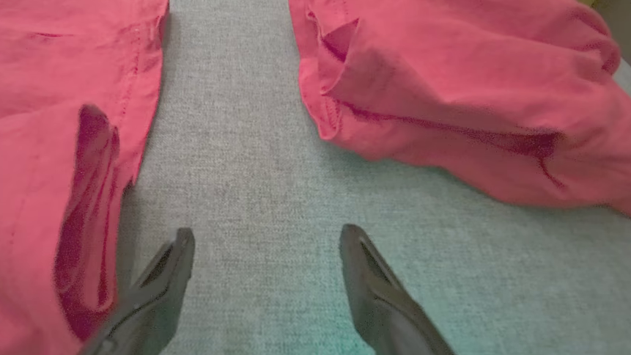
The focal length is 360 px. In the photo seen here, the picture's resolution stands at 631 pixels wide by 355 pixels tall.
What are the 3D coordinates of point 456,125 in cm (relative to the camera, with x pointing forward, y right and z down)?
(14.2, 5.0, -1.8)

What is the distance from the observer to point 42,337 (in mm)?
85

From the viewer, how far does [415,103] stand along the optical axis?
13.7 centimetres

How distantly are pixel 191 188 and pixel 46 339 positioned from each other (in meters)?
0.068

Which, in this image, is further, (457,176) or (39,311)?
(457,176)

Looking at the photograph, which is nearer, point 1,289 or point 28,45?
point 1,289

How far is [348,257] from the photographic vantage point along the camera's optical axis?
9.6 centimetres

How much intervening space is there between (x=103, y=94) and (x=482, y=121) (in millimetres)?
151

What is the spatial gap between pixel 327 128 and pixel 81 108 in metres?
0.088

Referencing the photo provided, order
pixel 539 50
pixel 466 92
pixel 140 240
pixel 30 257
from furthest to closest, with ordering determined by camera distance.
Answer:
1. pixel 539 50
2. pixel 466 92
3. pixel 140 240
4. pixel 30 257

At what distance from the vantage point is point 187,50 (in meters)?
0.183

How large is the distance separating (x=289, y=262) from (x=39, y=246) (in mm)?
75

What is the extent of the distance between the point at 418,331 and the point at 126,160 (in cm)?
11.6

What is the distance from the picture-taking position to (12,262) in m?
0.076

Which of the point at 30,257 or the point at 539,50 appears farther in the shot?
the point at 539,50

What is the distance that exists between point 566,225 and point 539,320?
4.6cm

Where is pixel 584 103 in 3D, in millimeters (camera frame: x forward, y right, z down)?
(143, 95, -26)

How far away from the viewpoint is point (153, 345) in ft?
0.226

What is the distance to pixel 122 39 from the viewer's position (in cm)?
16.7

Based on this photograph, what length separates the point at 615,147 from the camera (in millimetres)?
142

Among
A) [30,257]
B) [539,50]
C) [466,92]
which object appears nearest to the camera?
[30,257]

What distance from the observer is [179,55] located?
7.09 inches

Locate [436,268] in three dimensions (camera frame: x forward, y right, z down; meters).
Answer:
(0.134, 0.043, 0.033)
